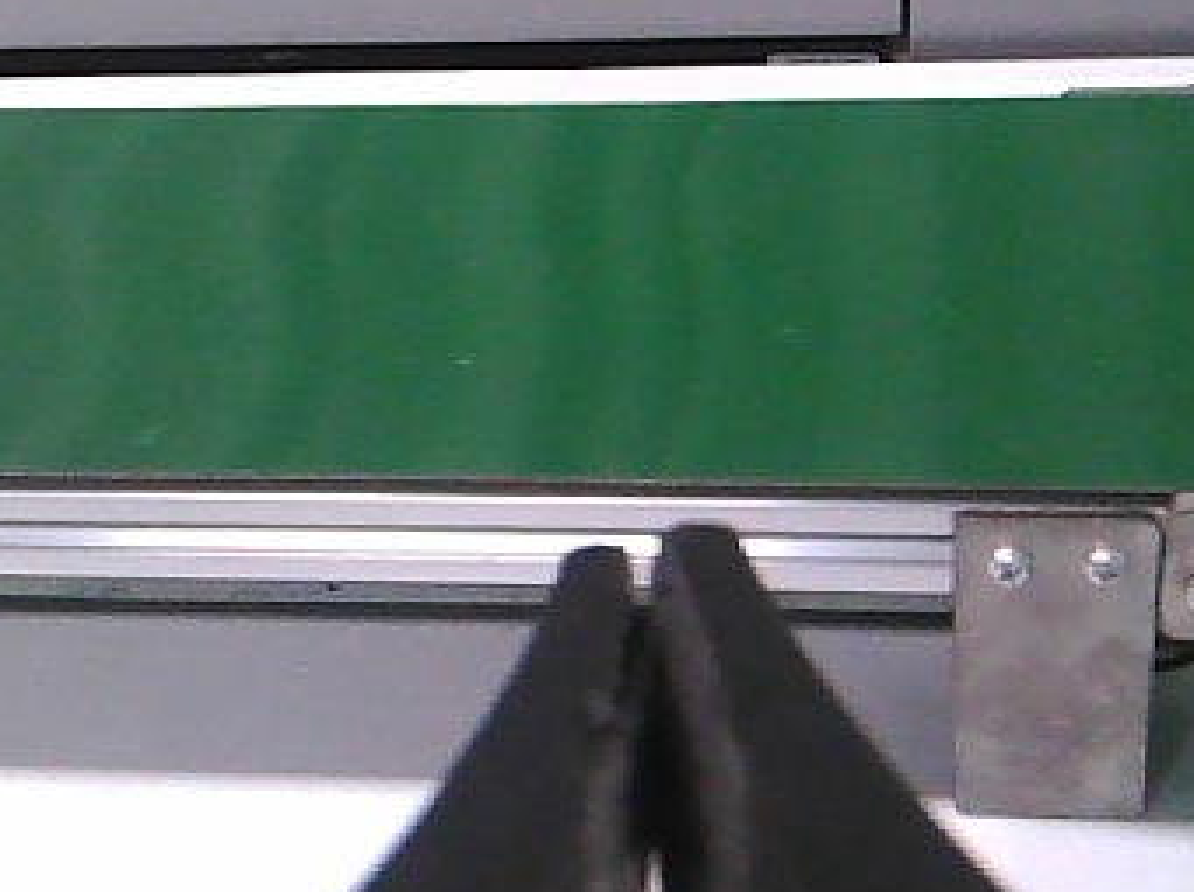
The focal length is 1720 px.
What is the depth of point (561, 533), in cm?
30.0
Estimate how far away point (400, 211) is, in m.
0.386
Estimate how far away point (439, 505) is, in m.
0.300
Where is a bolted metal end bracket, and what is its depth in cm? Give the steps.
Position in the image: (1052, 585)
Opposite edges: (957, 662), (1153, 662)
Span in the image = 1153 − 957 = 196 px
Actual span ≈ 3.3 cm
Depth = focal length × actual span ÷ span in the image = 1720 × 3.3 ÷ 196 = 29.0 cm
